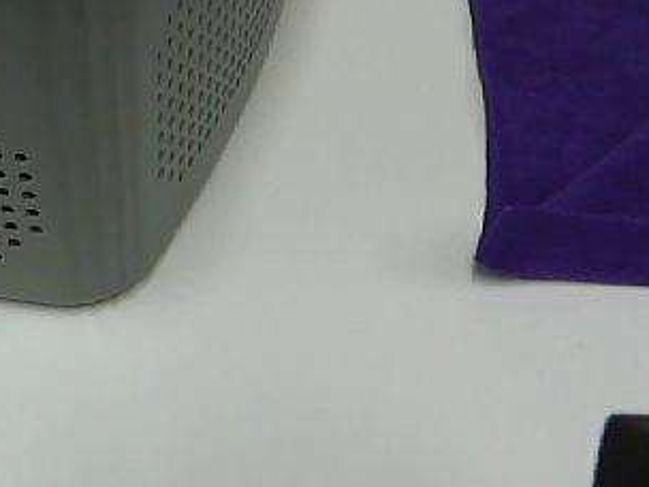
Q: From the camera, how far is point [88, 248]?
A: 420 mm
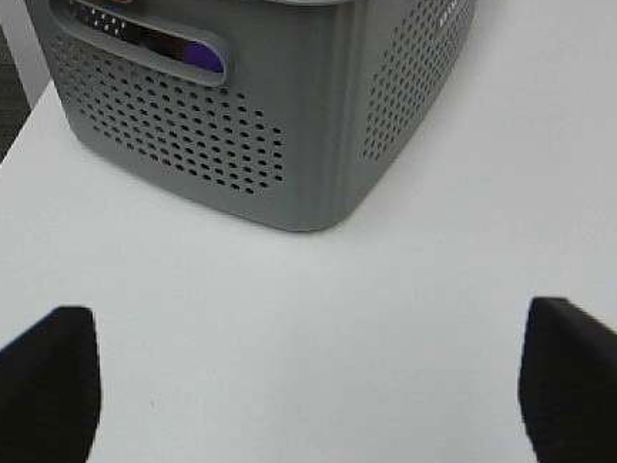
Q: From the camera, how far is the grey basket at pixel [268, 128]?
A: 390 mm
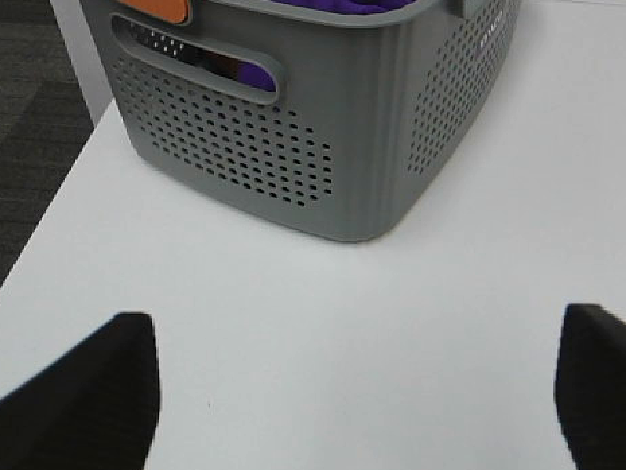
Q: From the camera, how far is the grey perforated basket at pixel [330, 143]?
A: 387 mm
